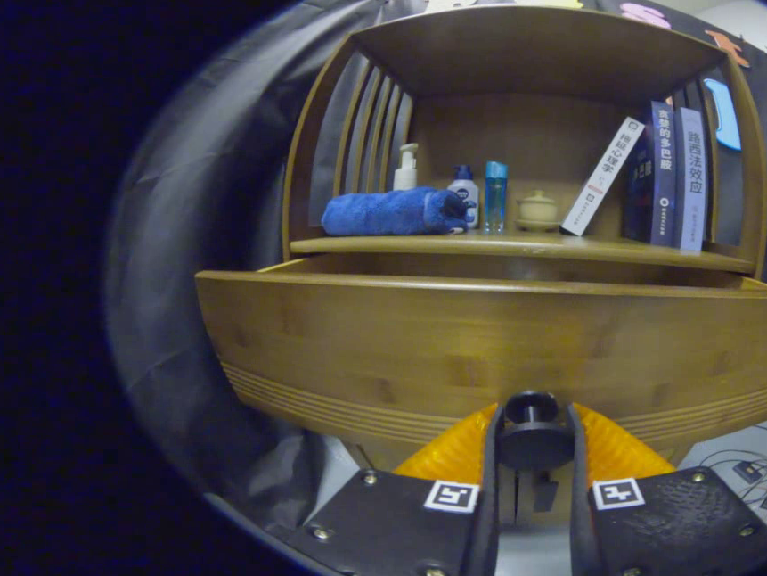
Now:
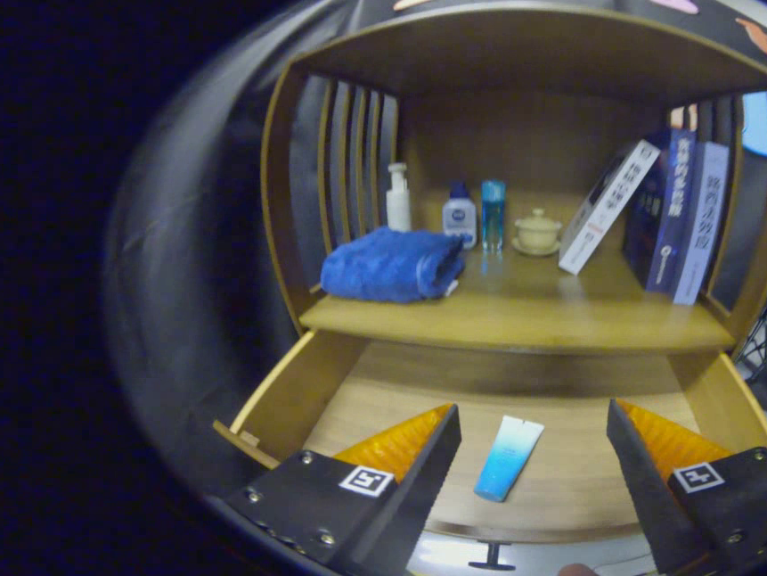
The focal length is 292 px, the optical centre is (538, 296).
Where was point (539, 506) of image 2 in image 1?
hidden
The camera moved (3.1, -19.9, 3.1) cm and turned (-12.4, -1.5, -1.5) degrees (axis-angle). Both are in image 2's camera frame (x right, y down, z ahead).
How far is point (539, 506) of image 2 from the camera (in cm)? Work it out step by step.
Same point in image 1: hidden, so can't triangulate
Depth by eye: about 19.9 cm
